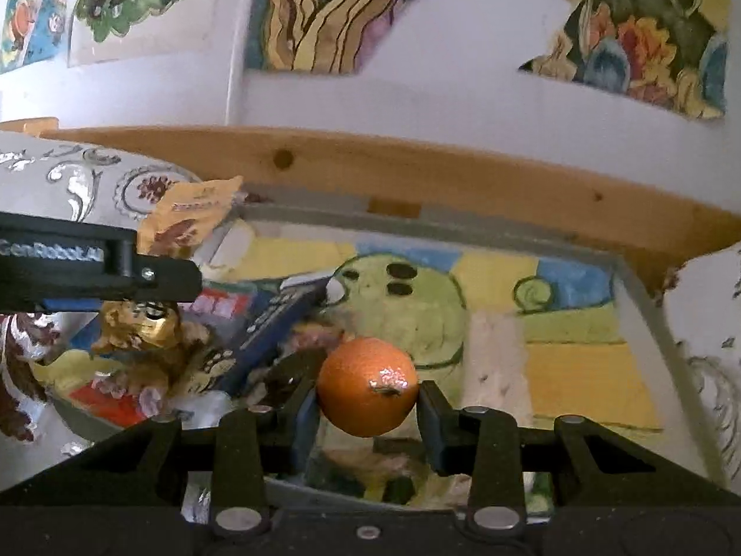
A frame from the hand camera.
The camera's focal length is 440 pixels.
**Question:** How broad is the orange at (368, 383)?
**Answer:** The orange at (368, 383): about 3.1 cm.

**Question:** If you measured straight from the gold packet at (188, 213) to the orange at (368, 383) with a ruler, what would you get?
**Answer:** It comes to 14.1 cm.

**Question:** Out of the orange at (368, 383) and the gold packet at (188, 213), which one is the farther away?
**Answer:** The gold packet lies farther out.

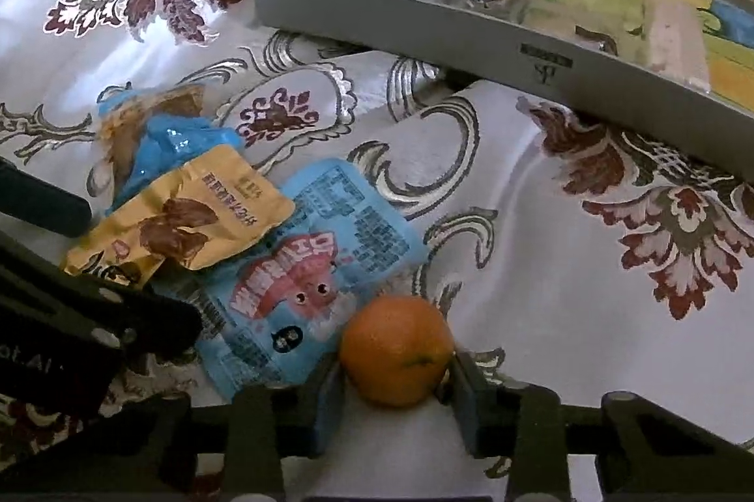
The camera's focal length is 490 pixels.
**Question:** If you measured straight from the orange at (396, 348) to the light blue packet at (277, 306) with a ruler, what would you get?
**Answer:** It comes to 4.5 cm.

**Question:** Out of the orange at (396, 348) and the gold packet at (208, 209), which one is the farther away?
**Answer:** The gold packet lies farther out.

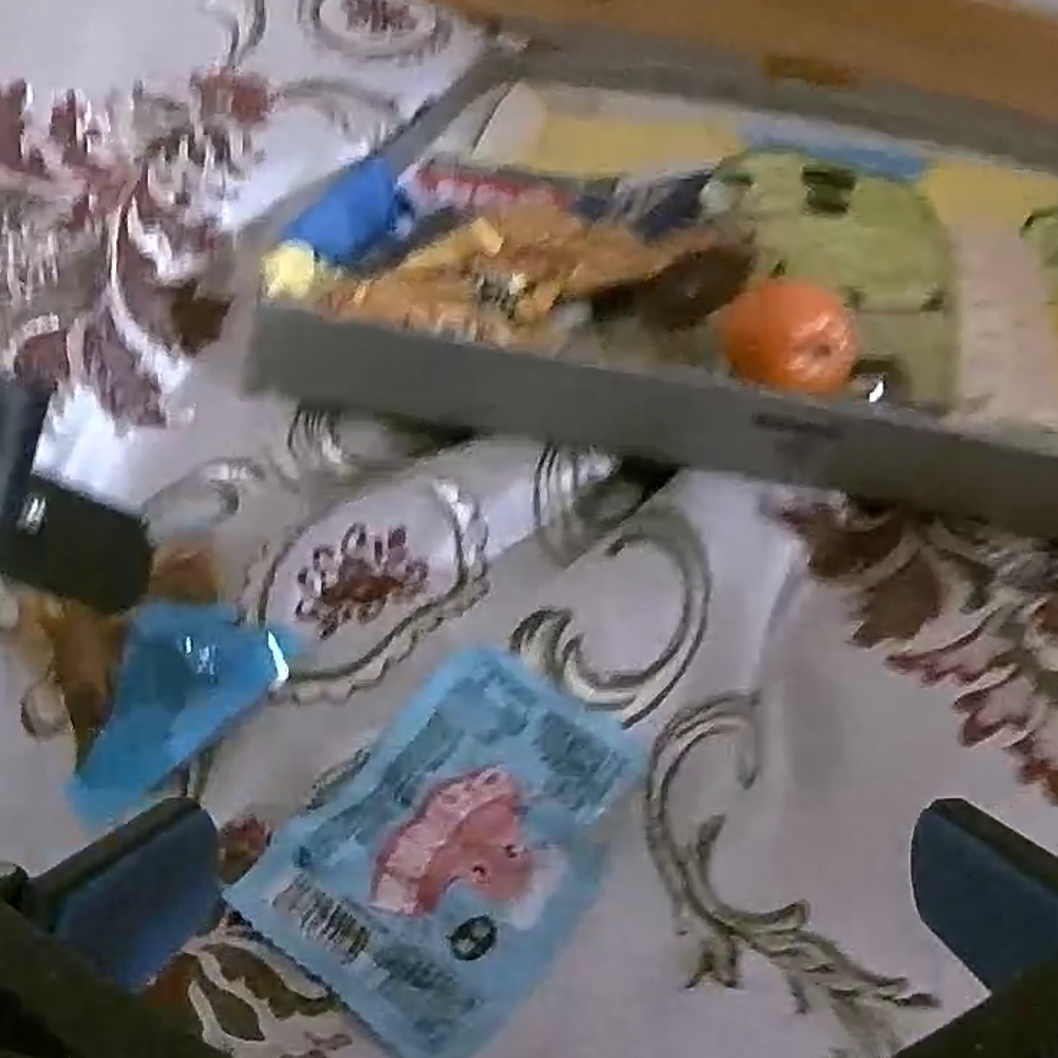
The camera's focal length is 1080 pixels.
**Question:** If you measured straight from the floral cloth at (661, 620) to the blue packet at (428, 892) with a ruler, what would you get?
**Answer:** It comes to 9.1 cm.

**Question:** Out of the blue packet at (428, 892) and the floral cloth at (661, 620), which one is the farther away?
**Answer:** The floral cloth lies farther out.

